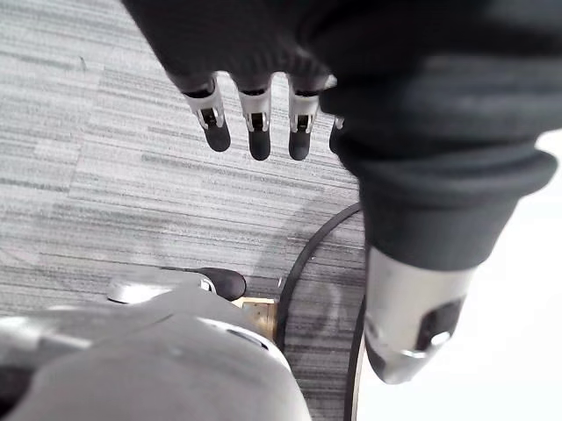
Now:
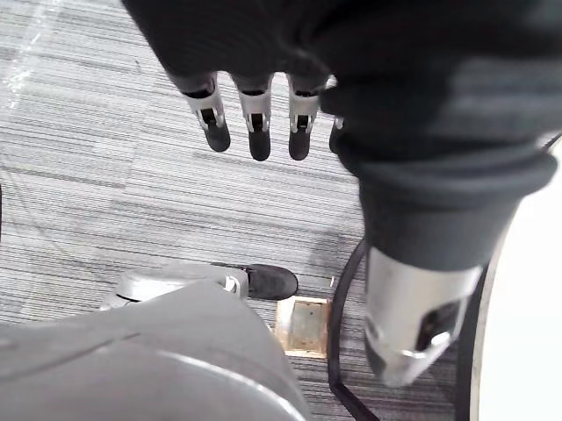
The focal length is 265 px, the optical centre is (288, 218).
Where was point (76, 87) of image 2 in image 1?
[16, 84]
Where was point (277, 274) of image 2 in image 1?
[227, 277]
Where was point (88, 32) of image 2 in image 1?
[29, 24]
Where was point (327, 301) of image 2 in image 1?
[274, 301]
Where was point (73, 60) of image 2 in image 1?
[13, 55]
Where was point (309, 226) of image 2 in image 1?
[259, 230]
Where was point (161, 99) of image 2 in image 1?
[107, 98]
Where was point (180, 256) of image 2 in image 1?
[127, 261]
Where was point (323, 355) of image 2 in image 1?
hidden
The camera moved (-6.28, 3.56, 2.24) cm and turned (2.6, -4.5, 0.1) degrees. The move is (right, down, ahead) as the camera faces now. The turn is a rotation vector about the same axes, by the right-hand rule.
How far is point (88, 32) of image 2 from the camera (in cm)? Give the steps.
Same point in image 1: (29, 24)
Lens distortion: too large to triangulate
Depth ≈ 63.2 cm
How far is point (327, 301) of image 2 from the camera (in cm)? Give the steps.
Same point in image 1: (274, 301)
Lens distortion: small
Corrected for the turn = (274, 301) rotated by (-2.6, 4.5, -0.1) degrees = (295, 314)
Disparity in x = 295 - 327 = -32 px
Pixels from centre = 295 - 288 = 7 px
Depth = (focal length × move right - pixels from centre × move ahead) / disparity = (265 × (-6.28) - 7 × 2.24) / (-32) = (-1664.2 - 15.68) / (-32) = -1679.88 / (-32) = 52.5 cm
